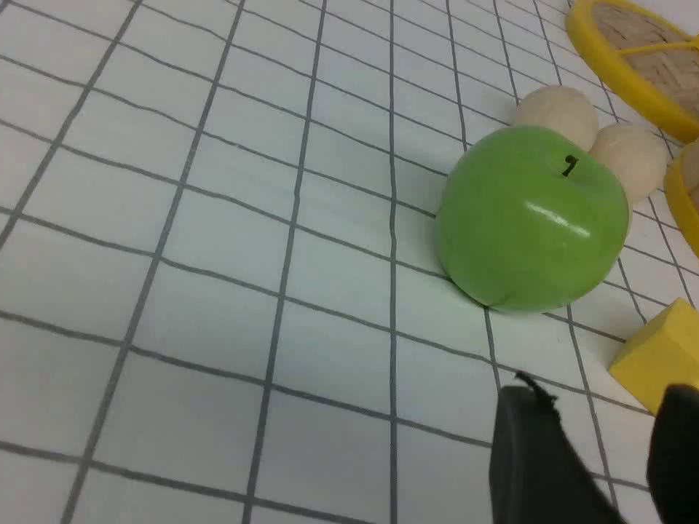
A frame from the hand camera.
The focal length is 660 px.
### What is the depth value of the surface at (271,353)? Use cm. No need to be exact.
23

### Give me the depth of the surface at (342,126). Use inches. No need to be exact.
13

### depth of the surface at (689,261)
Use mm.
405

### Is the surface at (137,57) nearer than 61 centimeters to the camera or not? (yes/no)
yes

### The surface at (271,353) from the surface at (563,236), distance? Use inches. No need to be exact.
5

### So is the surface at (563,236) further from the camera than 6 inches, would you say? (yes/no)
yes

